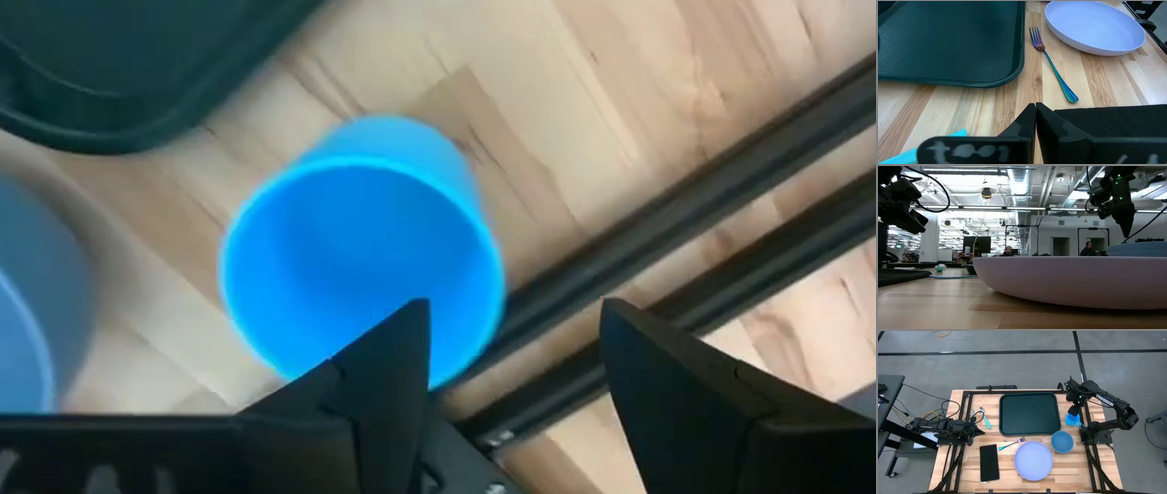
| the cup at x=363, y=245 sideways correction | 6 cm to the left |
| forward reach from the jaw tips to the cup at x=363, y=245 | 12 cm |
